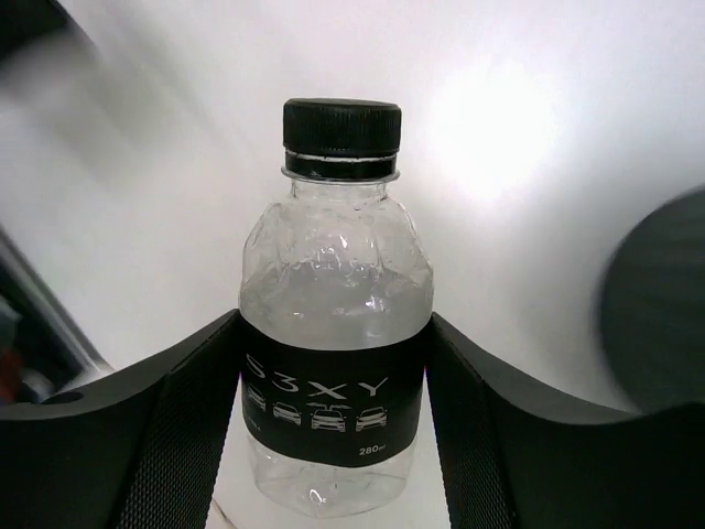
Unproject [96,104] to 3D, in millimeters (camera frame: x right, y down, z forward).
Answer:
(-206, -134, 343)

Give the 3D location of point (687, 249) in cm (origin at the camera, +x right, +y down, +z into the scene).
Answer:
(20.7, -1.3, 26.3)

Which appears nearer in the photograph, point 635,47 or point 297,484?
point 297,484

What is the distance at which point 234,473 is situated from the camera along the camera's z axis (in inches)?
14.02

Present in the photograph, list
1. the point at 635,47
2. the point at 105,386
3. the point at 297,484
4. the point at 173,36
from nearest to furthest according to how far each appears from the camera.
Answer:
the point at 105,386
the point at 297,484
the point at 635,47
the point at 173,36

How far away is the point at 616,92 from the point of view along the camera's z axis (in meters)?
0.278

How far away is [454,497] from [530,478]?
0.051 m

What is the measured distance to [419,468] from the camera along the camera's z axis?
330 mm

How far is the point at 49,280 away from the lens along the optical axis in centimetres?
36.9

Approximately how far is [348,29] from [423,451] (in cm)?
31.5

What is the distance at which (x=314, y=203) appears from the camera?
0.113 metres

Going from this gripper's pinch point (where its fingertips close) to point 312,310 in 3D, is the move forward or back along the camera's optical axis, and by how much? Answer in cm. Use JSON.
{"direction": "back", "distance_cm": 4.2}

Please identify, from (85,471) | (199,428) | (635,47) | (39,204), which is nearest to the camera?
(85,471)

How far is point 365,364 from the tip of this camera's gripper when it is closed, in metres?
0.043

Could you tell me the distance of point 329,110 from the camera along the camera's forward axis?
4.10 inches

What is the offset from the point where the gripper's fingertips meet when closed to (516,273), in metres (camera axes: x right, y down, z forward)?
(0.121, -0.015, 0.153)

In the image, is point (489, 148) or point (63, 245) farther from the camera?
point (63, 245)

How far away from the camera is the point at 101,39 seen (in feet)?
1.102

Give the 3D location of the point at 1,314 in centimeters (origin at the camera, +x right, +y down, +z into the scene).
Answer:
(-29.5, 3.6, 35.8)

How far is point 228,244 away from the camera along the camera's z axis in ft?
1.103

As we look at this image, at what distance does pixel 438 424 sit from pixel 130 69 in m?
0.354

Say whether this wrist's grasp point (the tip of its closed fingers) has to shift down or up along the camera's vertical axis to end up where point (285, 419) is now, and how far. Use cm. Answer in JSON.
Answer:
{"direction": "down", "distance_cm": 2.4}

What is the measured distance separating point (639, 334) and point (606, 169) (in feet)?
0.367

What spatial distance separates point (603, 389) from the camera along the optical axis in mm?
301

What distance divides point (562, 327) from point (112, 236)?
0.356 metres

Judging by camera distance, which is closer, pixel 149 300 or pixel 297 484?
pixel 297 484

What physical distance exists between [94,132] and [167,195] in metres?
0.082
